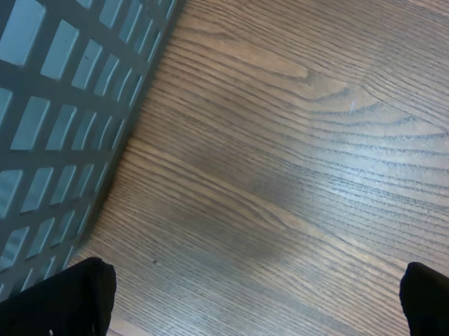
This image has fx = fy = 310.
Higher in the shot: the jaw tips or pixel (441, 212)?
Pixel (441, 212)
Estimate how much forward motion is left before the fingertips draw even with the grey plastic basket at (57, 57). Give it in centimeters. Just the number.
7.5
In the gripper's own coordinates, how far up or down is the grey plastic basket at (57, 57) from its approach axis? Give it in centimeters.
5.8 up
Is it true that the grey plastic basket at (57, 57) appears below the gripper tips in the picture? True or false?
False
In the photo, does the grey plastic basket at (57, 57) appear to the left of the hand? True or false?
True
